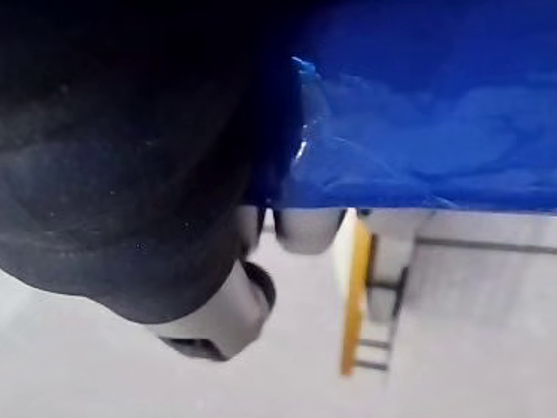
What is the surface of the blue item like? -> Glossy, with creases and bright reflections
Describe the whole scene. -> A large dark, rounded shape fills the left side, with a grey and black part sticking out below it. A glossy blue item covers the top right, with rounded grey shapes showing just under its edge. Behind them is a blurry, pale background with an upright yellow piece and some dark bars.
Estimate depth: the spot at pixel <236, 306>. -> 97 millimeters, roughly.
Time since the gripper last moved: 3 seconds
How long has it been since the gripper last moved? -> It has been 3 seconds since the gripper last moved.
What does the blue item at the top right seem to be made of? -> It seems to be made of shiny plastic.
